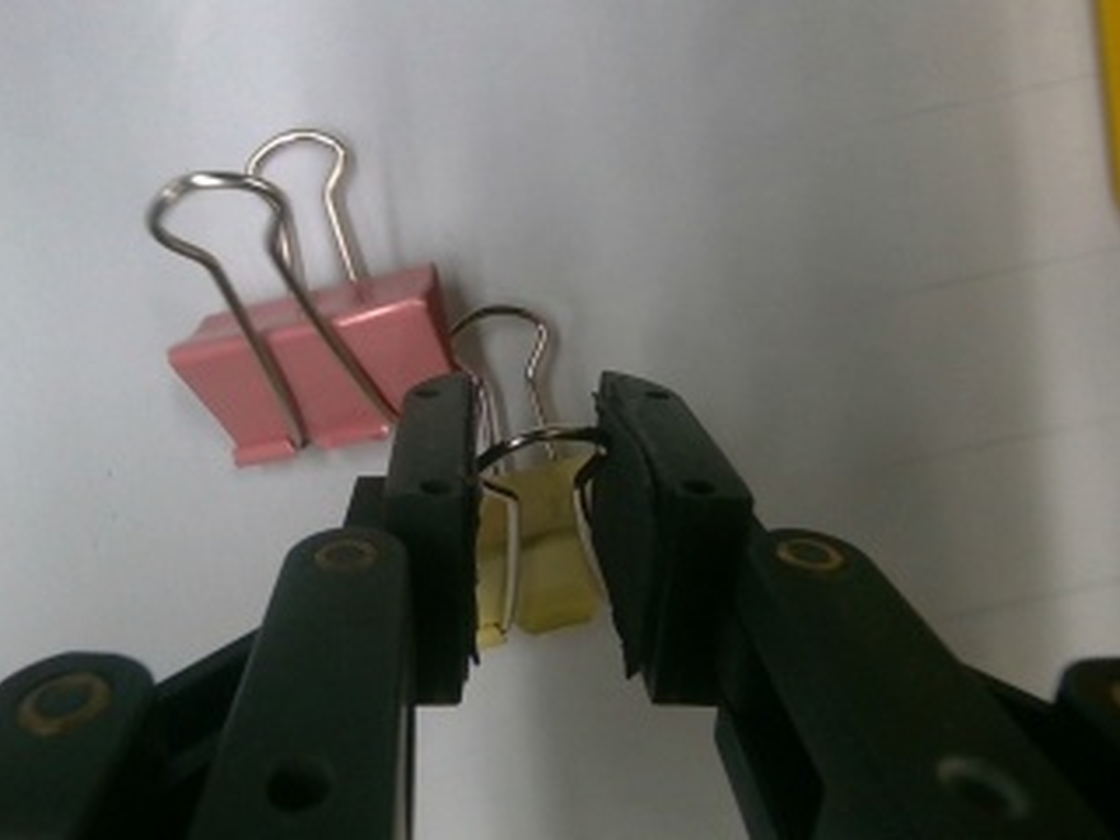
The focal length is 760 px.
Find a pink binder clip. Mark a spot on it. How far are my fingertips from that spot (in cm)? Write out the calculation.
Where the fingertips would meet: at (534, 464), depth ≈ 11.2 cm
Pink binder clip: at (302, 362), depth ≈ 11.8 cm
Forward = object depth - fingertip depth = 11.8 - 11.2 = 0.6 cm
Right of the fingertips ≈ -3.5 cm
Down from the fingertips ≈ -1.5 cm
Total distance = √(forward² + right² + down²) = √(0.6² + (-3.5)² + (-1.5)²) = 3.9 cm
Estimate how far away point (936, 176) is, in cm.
13.3
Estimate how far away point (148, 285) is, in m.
0.137
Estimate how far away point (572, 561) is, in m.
0.112
